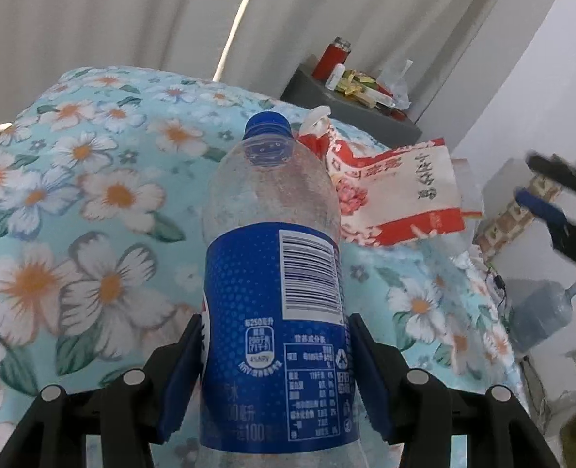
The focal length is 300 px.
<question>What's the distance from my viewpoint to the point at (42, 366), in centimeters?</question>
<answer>~9.9 centimeters</answer>
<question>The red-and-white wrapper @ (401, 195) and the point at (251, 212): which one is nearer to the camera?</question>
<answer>the point at (251, 212)</answer>
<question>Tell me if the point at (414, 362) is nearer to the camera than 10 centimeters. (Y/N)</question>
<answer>N</answer>
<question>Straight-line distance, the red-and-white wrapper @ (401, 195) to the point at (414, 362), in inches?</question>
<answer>~6.4 inches</answer>
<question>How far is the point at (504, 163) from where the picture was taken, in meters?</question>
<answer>~1.367 meters</answer>
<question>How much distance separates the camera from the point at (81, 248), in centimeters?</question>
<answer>~15.1 centimeters</answer>
